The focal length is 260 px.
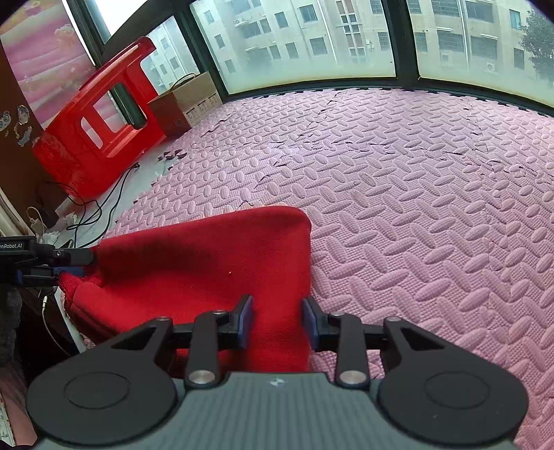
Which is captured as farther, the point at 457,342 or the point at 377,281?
the point at 377,281

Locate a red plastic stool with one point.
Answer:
(93, 131)

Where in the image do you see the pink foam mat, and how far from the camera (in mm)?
[415, 207], 233 mm

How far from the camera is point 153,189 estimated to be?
46.1 cm

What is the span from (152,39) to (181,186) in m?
0.762

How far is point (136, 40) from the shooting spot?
587 mm

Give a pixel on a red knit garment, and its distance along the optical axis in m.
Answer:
(207, 262), 0.181 m

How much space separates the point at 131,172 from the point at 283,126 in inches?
18.02

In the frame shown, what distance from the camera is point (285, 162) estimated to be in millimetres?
365

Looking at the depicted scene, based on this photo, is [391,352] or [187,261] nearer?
[391,352]

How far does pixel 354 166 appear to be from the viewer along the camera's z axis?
0.308m

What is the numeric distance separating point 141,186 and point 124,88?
88.1 cm

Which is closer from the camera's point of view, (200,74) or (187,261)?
(187,261)

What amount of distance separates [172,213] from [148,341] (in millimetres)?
322

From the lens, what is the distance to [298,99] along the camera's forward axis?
548 mm

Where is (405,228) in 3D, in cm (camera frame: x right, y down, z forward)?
(12.2, -1.1, 22.2)

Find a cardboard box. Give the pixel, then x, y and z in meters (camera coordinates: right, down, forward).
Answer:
(183,103), at (-0.269, -0.392, 0.635)

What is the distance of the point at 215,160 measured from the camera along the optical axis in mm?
449

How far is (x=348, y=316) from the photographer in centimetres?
9.2

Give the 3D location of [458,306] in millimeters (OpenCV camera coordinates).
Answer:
(138, 51, 155)

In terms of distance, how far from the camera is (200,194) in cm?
38.1
